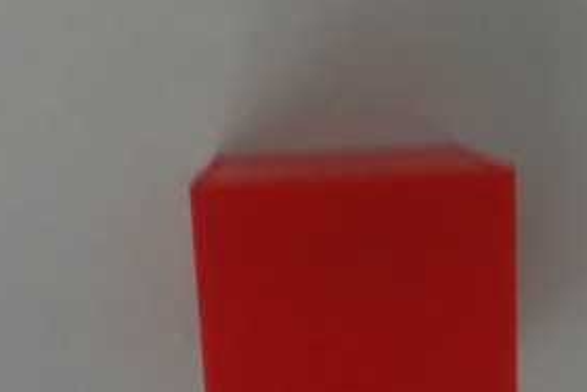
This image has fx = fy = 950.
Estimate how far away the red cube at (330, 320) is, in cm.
14.6
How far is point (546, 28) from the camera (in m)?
0.186
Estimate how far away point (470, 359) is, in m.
0.146
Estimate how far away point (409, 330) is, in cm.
14.5
